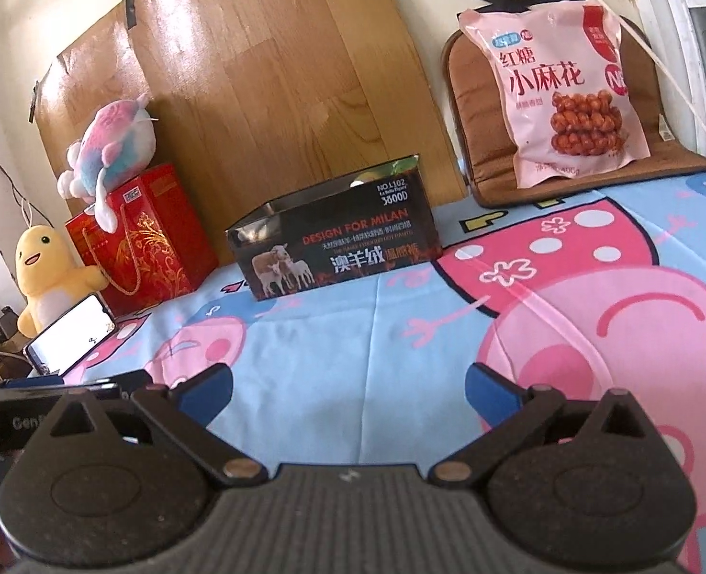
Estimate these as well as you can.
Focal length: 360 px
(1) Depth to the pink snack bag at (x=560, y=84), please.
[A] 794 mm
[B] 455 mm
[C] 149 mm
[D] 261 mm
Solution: D
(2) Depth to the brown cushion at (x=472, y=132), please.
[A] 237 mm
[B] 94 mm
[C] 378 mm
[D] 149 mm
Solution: C
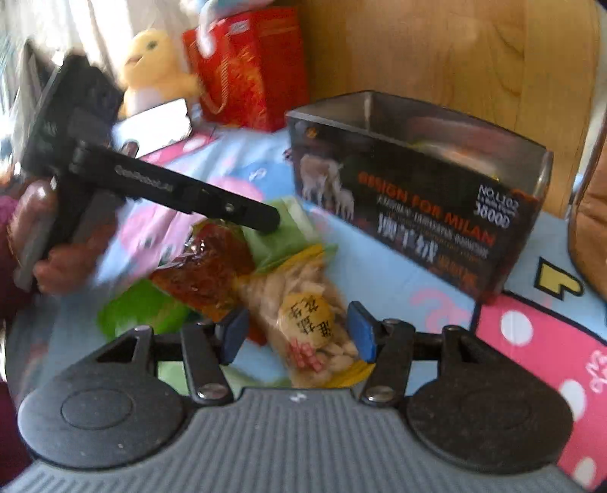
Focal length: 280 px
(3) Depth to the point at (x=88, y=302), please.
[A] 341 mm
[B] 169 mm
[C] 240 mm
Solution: B
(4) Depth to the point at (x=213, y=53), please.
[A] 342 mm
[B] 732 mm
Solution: A
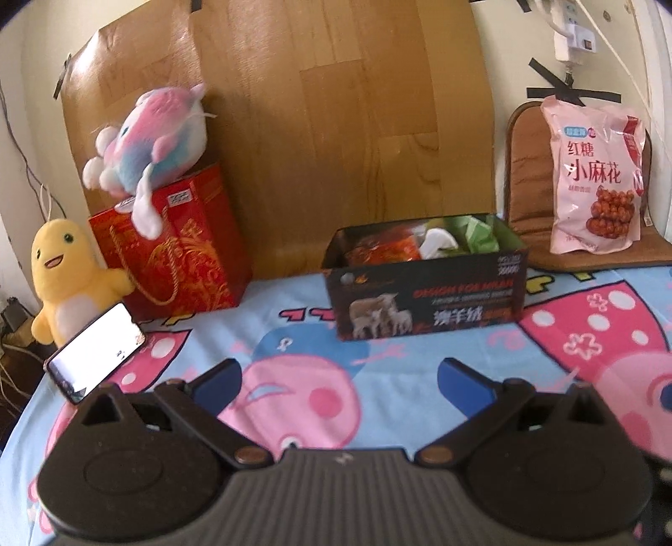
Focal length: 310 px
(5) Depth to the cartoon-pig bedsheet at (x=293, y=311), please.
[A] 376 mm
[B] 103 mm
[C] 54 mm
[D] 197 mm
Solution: A
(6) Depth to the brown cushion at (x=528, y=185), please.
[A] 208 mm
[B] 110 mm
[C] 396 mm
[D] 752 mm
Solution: C
